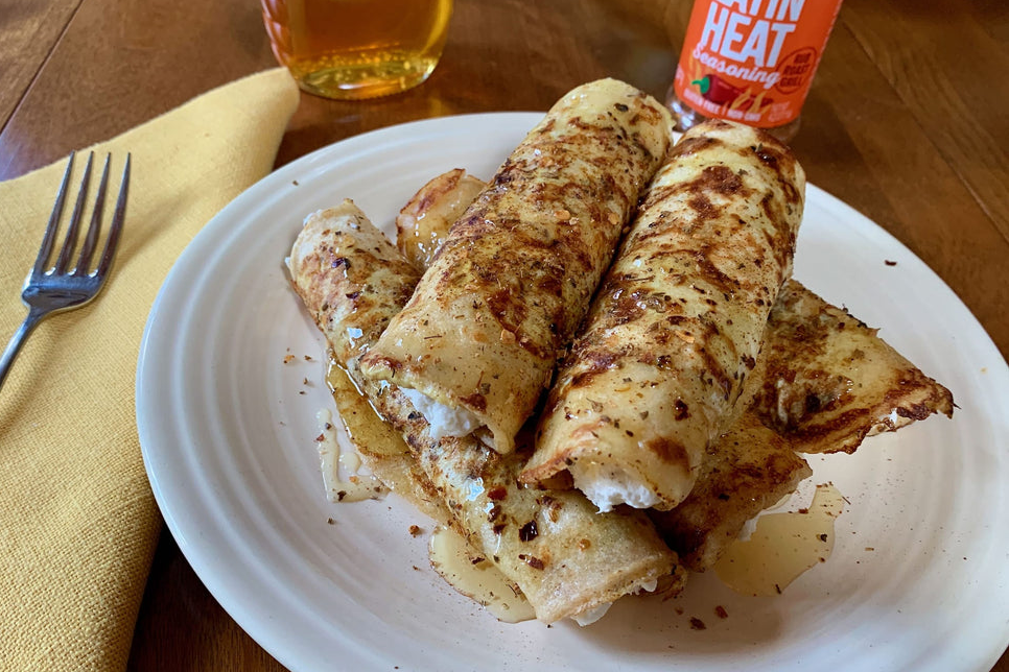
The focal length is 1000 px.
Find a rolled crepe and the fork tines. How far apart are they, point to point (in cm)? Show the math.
Rolled crepe: at (467, 466), depth ≈ 26.5 cm
Fork tines: at (77, 219), depth ≈ 35.0 cm
Offset in the image plane ≈ 15.4 cm
Depth offset = 35.0 - 26.5 = 8.5 cm
Straight-line distance = √(offset in the image plane² + depth offset²) = √(15.4² + 8.5²) = 17.6 cm
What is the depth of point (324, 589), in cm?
24.5
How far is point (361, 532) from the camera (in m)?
0.266
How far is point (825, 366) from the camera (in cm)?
29.0
